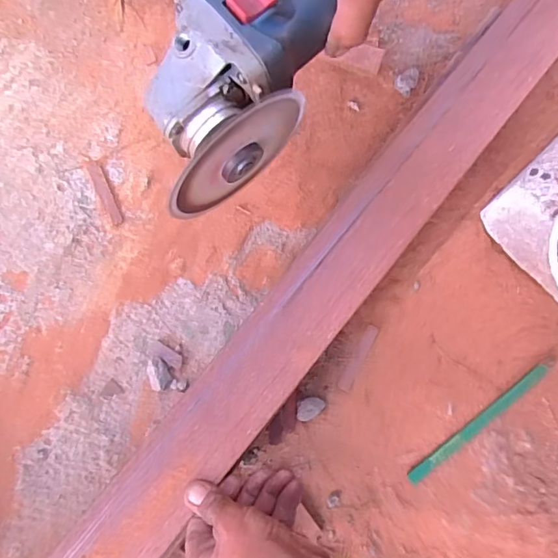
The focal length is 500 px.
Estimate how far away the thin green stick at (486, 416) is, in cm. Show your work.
Opposite edges: (409, 481), (549, 365)
True size ≈ 16.3 cm
Apparent size = sqrt((549 - 409)^2 + (481 - 365)^2) = 182 px
Distance = focal length * true size / apparent size = 500 * 16.3 / 182 = 44.8 cm
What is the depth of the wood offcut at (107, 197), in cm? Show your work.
Opposite edges: (90, 160), (120, 225)
True size ≈ 6.8 cm
Apparent size = sqrt((120 - 90)^2 + (225 - 160)^2) = 72 px
Distance = focal length * true size / apparent size = 500 * 6.8 / 72 = 47.2 cm
